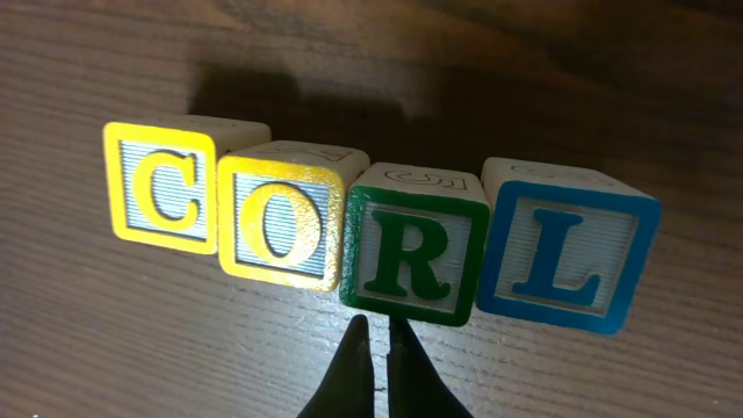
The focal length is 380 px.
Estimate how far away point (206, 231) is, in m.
0.090
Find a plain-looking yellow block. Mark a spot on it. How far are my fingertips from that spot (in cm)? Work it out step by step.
Where the fingertips would meet: pixel (367, 345), depth ≈ 9.5 cm
Plain-looking yellow block: pixel (285, 179), depth ≈ 8.1 cm
Ahead = object depth - fingertip depth = 8.1 - 9.5 = -1.4 cm
Right of the fingertips ≈ -1.8 cm
Down from the fingertips ≈ -4.1 cm
Straight-line distance = √(ahead² + right² + down²) = √((-1.4)² + (-1.8)² + (-4.1)²) = 4.7 cm
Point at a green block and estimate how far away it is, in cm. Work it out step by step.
Location: (416, 208)
Edge pixels: (345, 229), (482, 253)
Apparent size = √((482 - 345)² + (253 - 229)²) = 139 px
Actual size ≈ 2.9 cm
Depth = focal length · actual size / apparent size = 380 · 2.9 / 139 = 7.9 cm
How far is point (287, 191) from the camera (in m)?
0.082
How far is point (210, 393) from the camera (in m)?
0.145
